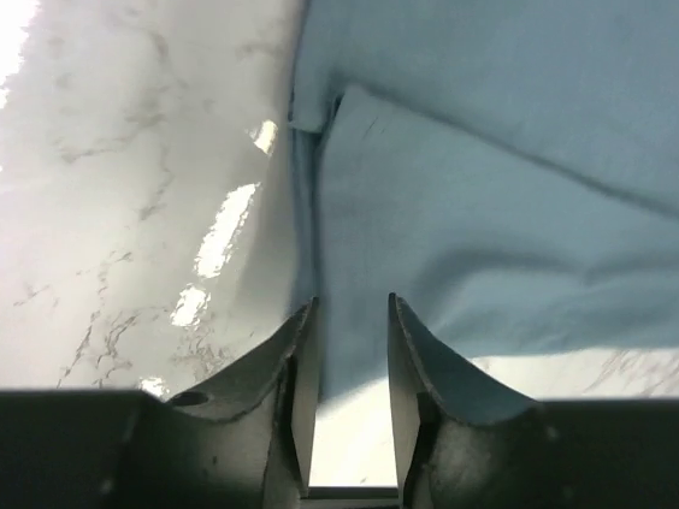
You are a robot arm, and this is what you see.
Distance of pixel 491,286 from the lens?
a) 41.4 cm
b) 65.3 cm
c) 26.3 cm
c) 26.3 cm
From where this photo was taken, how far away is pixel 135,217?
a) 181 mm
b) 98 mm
a) 181 mm
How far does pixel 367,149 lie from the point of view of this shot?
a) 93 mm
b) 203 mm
b) 203 mm
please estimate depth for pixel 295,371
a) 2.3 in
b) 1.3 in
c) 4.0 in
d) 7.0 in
c) 4.0 in
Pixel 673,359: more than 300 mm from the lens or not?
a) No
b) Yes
b) Yes
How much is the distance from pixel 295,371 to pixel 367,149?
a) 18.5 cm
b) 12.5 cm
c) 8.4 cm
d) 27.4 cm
b) 12.5 cm
